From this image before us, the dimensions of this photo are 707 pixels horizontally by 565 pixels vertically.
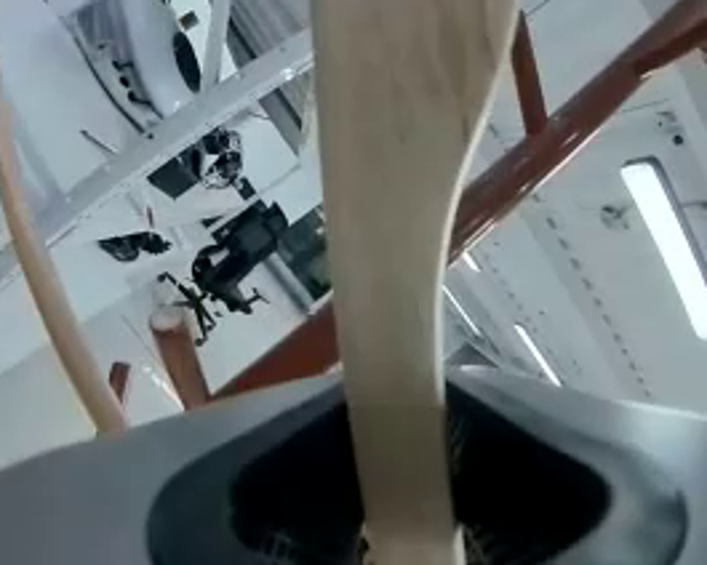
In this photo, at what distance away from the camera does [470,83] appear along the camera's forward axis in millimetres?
76

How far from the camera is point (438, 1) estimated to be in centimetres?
7.2

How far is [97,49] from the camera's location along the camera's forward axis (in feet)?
2.589

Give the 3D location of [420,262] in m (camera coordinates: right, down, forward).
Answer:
(0.014, -0.004, 0.087)

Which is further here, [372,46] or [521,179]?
[521,179]

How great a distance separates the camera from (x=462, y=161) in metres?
0.081

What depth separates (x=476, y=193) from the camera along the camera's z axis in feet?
0.796

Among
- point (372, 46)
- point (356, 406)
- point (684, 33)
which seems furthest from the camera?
point (684, 33)

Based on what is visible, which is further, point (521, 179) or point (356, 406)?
point (521, 179)

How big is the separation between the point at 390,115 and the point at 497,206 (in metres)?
0.185

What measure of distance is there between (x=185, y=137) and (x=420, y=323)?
41.3cm

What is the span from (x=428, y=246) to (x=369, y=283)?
0.049ft

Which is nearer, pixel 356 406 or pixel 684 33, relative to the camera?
pixel 356 406

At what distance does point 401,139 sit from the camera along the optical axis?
8.0cm

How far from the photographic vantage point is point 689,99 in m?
1.111

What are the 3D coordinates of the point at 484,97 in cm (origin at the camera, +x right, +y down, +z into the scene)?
(2.8, -3.9, 7.7)

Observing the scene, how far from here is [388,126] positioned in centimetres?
8.0

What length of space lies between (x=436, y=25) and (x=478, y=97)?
19 millimetres

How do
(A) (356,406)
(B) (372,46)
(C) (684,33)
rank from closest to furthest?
1. (B) (372,46)
2. (A) (356,406)
3. (C) (684,33)

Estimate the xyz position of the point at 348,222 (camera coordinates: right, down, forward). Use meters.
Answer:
(-0.001, -0.013, 0.086)

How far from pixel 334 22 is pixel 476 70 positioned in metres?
0.033

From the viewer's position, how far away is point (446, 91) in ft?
0.253

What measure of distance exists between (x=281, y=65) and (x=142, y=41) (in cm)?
68.2
